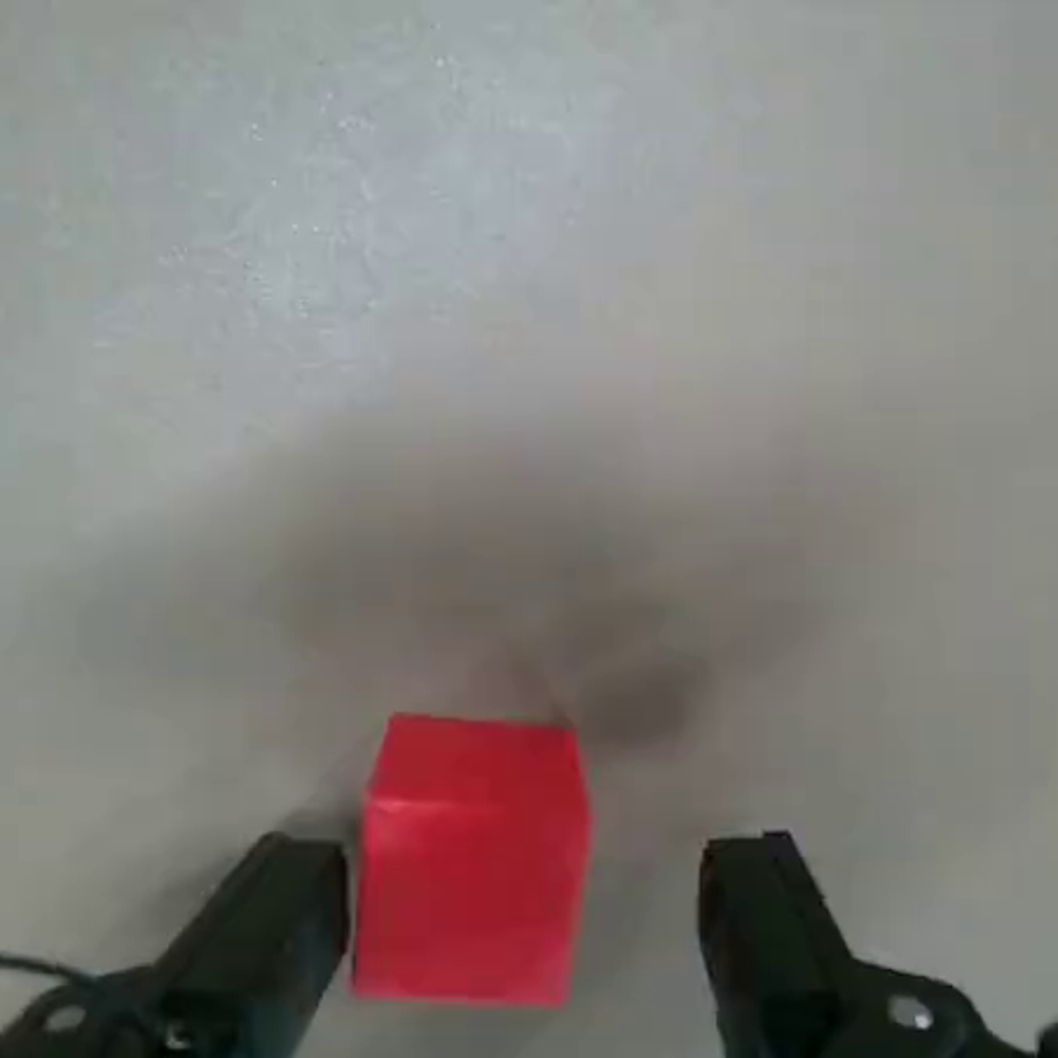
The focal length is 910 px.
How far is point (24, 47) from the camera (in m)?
0.141
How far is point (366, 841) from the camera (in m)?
0.135
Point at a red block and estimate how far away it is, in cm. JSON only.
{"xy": [478, 813], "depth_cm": 13.5}
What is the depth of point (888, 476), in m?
0.169
